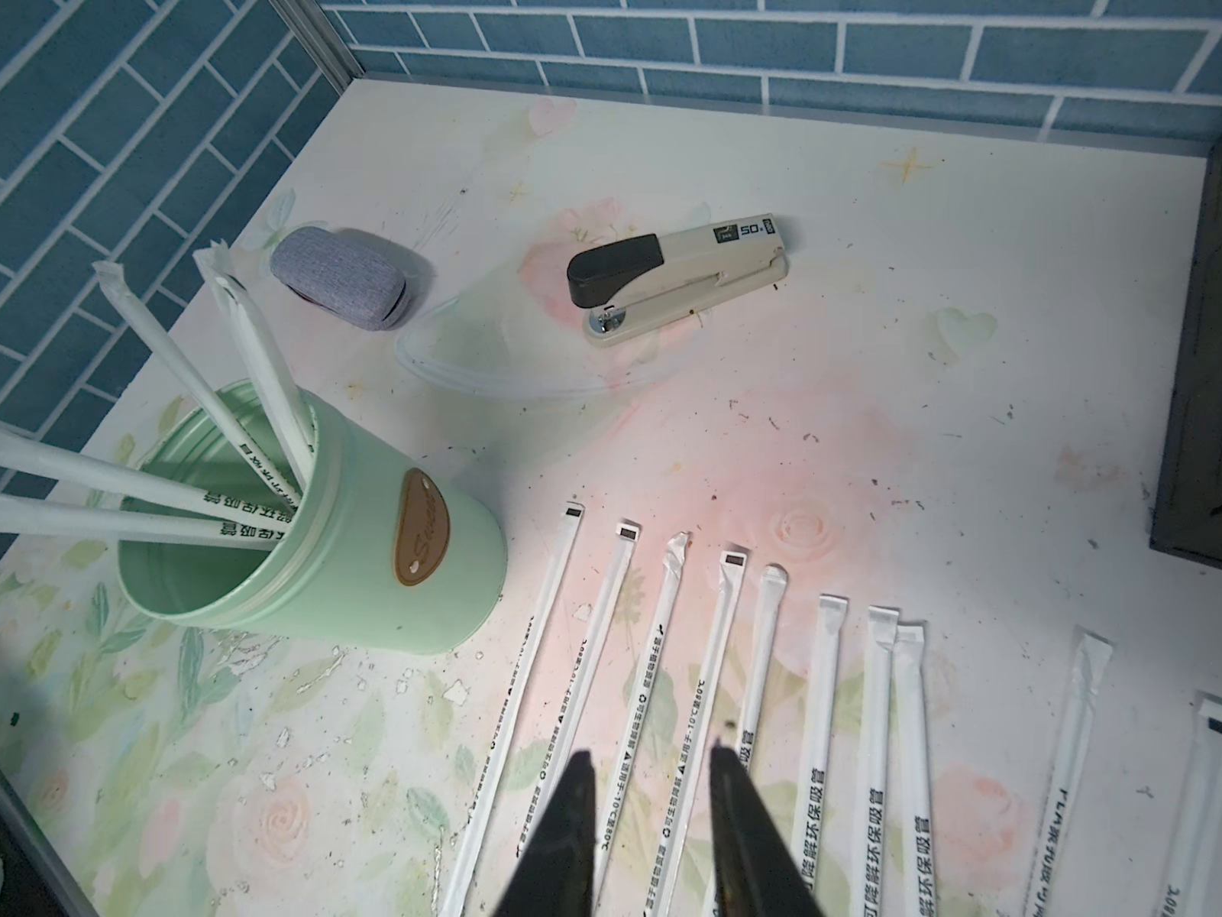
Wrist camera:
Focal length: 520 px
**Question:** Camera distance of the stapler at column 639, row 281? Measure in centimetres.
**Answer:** The depth is 35.1 centimetres.

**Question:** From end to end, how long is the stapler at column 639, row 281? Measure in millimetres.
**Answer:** I'd put the stapler at column 639, row 281 at 145 millimetres.

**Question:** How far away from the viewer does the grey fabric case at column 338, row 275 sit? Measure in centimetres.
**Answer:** 45.3 centimetres or so.

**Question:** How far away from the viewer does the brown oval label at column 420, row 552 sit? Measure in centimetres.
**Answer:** About 26.9 centimetres.

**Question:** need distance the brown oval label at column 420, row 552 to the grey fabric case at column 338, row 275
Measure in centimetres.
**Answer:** About 31.2 centimetres apart.

